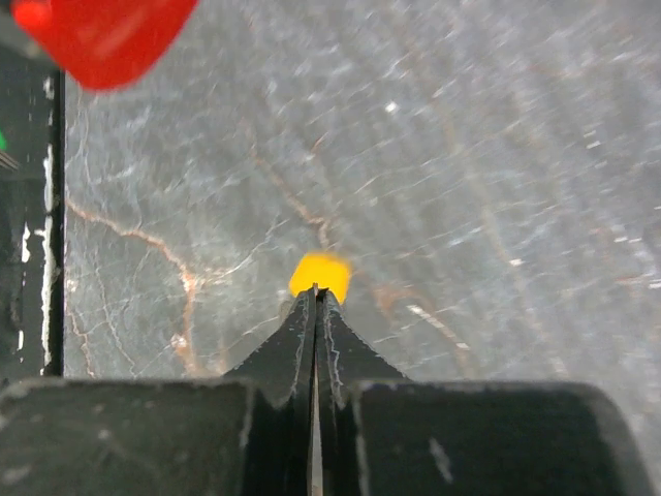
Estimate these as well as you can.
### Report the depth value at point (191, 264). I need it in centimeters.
19.1 centimeters.

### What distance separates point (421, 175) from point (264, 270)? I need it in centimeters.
9.8 centimeters.

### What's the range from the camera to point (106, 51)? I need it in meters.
0.083 meters.

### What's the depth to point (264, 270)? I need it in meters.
0.198 meters.

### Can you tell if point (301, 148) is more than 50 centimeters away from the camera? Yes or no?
No.

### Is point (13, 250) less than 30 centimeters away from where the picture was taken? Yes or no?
Yes.

